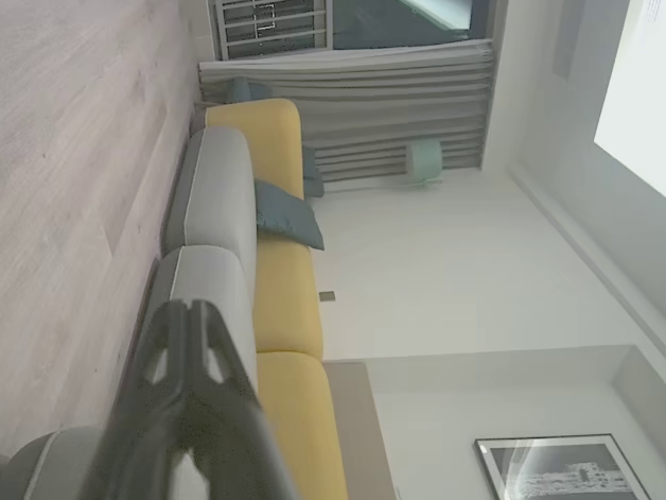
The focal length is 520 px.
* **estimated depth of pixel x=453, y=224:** 4.33 m
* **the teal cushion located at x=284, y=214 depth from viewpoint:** 3.22 m
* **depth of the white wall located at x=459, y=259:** 3.93 m
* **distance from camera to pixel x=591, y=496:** 2.94 m
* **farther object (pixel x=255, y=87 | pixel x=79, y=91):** pixel x=255, y=87
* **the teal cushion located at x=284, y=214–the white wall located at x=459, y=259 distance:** 1.38 m
